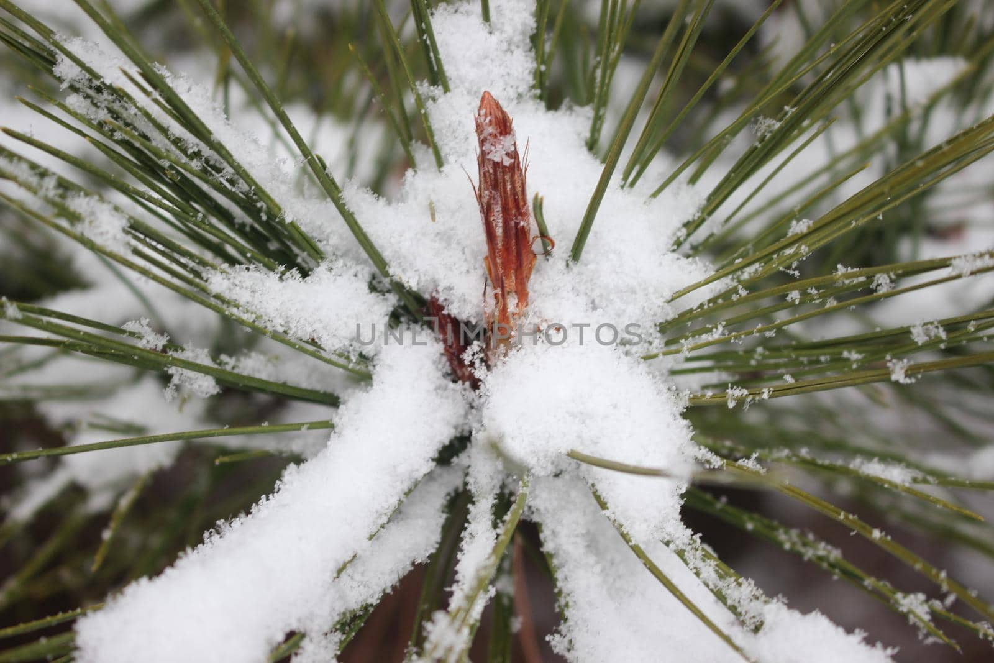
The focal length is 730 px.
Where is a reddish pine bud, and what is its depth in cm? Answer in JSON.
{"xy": [502, 218], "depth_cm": 6.7}
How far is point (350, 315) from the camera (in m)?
0.076
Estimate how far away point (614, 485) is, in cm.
7.1
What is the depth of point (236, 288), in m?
0.072
